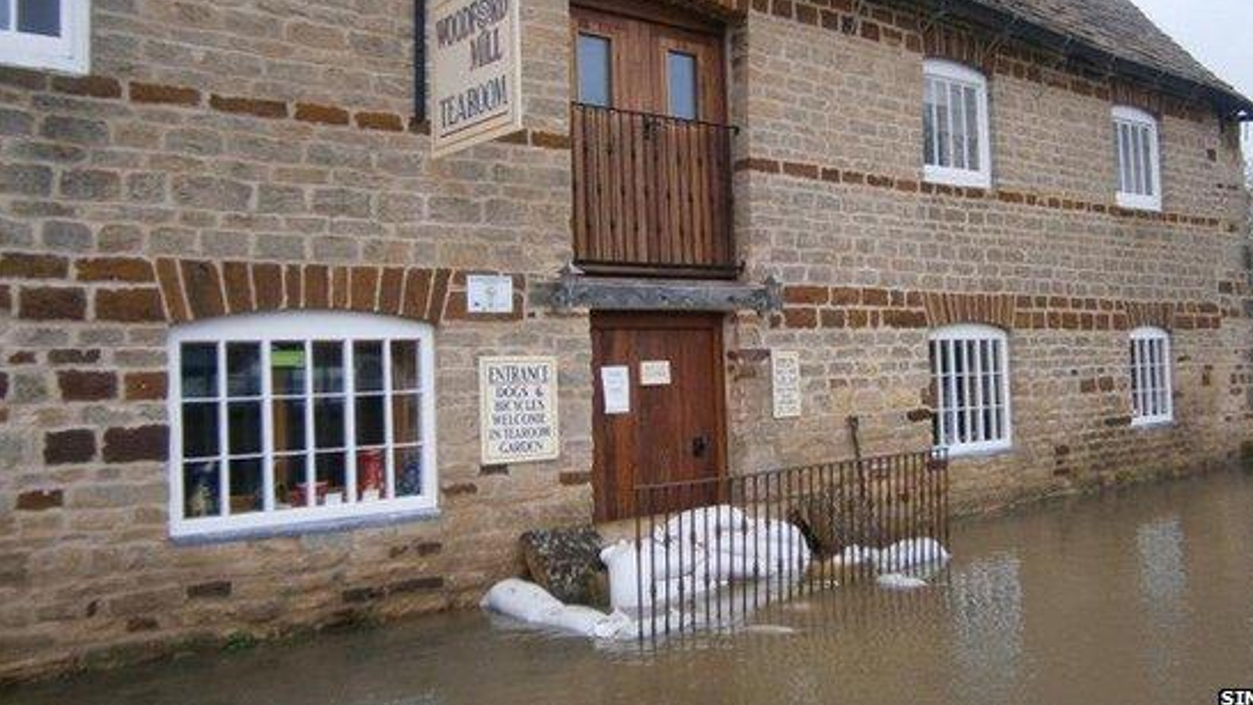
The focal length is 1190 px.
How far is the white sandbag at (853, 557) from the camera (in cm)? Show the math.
Opposite edges: (829, 559), (876, 556)
Real size ≈ 35.8 cm
Size in pixels = √((876 − 829)² + (559 − 556)²) = 47 px
Depth = focal length × real size ÷ size in pixels = 1190 × 35.8 ÷ 47 = 906.4 cm
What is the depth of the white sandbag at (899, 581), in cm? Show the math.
Opposite edges: (876, 579), (928, 585)
Real size ≈ 37.7 cm
Size in pixels = √((928 − 876)² + (585 − 579)²) = 52 px
Depth = focal length × real size ÷ size in pixels = 1190 × 37.7 ÷ 52 = 862.8 cm
